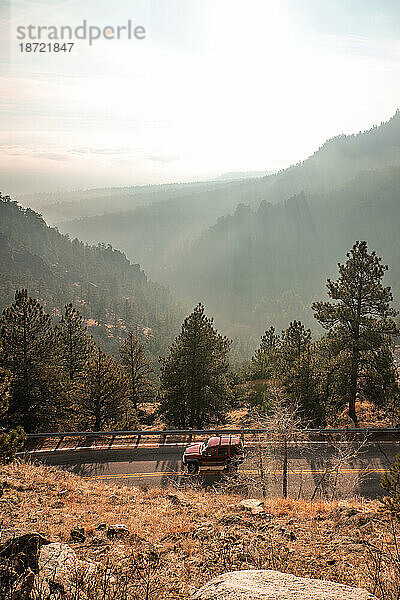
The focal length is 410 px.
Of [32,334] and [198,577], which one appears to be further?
[32,334]

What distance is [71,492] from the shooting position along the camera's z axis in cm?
1550

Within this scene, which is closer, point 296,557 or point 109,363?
point 296,557

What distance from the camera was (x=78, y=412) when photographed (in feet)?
89.0

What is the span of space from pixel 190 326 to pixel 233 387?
1800 cm

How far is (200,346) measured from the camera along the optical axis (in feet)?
96.1

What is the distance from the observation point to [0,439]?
12.6 metres

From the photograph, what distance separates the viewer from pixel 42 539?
807 centimetres

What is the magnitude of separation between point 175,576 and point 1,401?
381 inches

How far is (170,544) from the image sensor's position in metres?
10.5

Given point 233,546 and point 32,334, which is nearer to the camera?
point 233,546

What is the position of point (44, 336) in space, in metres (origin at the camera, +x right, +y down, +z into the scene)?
(-10.29, 2.42, 27.02)

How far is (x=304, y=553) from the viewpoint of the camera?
9781 millimetres

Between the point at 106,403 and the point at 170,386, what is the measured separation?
5.06 m

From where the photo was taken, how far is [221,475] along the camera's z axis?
61.4ft

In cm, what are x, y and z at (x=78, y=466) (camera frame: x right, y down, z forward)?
(-618, 847, 2077)

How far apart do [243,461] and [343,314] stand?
11.2m

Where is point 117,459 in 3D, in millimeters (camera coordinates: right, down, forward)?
(-4355, 8419, 21547)

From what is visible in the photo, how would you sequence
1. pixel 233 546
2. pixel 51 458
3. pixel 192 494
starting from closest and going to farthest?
pixel 233 546 → pixel 192 494 → pixel 51 458

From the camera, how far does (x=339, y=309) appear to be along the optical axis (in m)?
25.0

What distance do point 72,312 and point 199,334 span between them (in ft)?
48.7

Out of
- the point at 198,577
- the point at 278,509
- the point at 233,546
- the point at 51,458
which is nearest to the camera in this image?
the point at 198,577

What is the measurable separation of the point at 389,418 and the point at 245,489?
1197 cm
